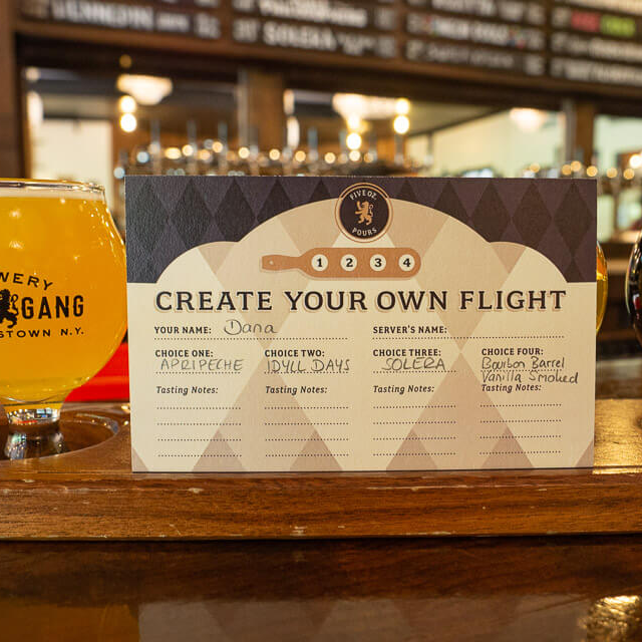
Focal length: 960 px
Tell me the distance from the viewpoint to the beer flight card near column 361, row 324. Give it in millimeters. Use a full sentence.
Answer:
From the viewpoint of this photo, the beer flight card near column 361, row 324 is 297 mm away.
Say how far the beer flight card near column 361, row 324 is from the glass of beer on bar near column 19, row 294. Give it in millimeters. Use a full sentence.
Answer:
A straight line from the beer flight card near column 361, row 324 to the glass of beer on bar near column 19, row 294 would be 114 mm long.
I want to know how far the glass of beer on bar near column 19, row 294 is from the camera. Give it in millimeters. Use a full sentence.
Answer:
The glass of beer on bar near column 19, row 294 lies at roughly 314 mm from the camera.
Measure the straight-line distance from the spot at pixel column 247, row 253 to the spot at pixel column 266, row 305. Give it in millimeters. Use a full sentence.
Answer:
The direct distance between the spot at pixel column 247, row 253 and the spot at pixel column 266, row 305 works out to 17 mm.
